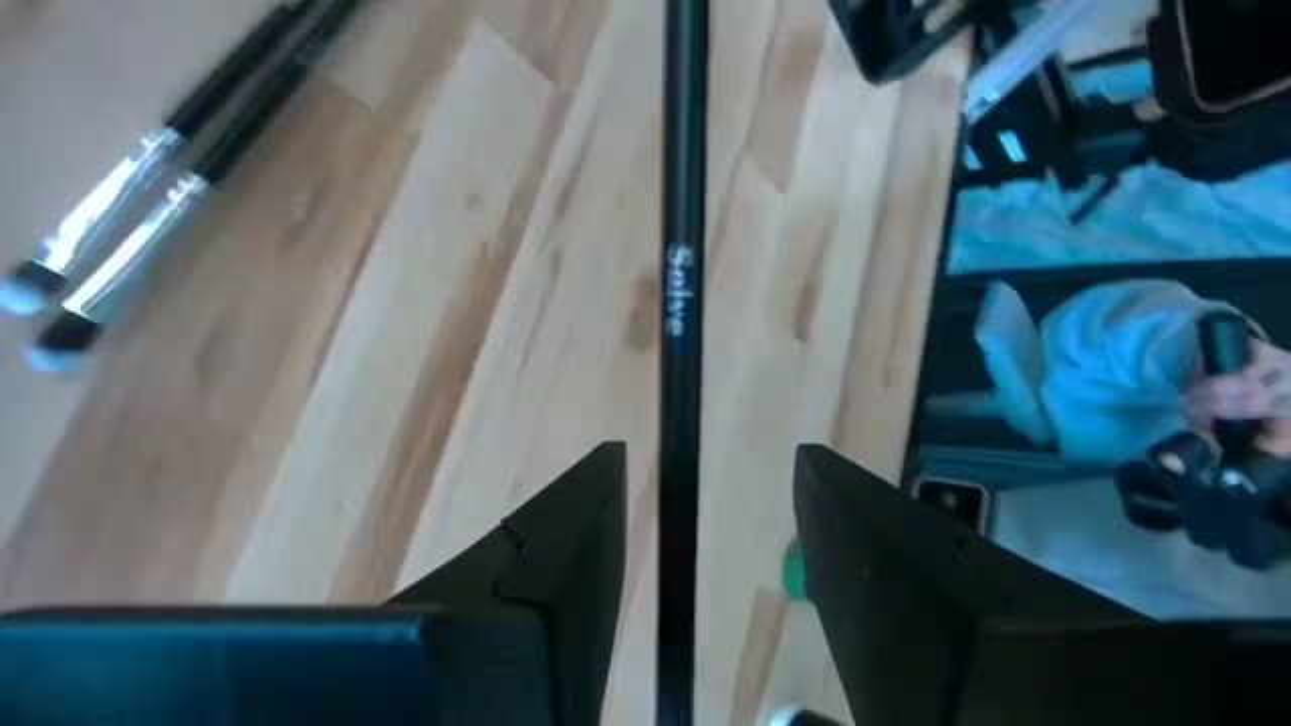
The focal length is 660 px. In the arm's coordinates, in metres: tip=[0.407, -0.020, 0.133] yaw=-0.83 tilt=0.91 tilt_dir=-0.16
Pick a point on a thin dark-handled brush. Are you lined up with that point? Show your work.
Thin dark-handled brush: pixel (101, 295)
Where the gripper would land, going straight down: (396, 479)
Error right in the image ≈ -0.073 m
Error up in the image ≈ 0.040 m
Image right, in the arm's axes = (cos(yaw), sin(yaw)) = (cos(-0.83), sin(-0.83)) = (0.675, -0.738)
Image up, in the arm's axes = (-sin(yaw), cos(yaw)) = (0.738, 0.675)
Move = error right × image right + error up × image up = -0.073 × (0.675, -0.738) + 0.040 × (0.738, 0.675) = (-0.020, 0.081) m
Goal = tip + move = (0.407, -0.020) + (-0.020, 0.081) = (0.387, 0.061) m
Length of the move = √((-0.020)² + 0.081²) = 0.083 m
Lined up (within 0.02 m)? 0.083 ≥ 0.02, so no
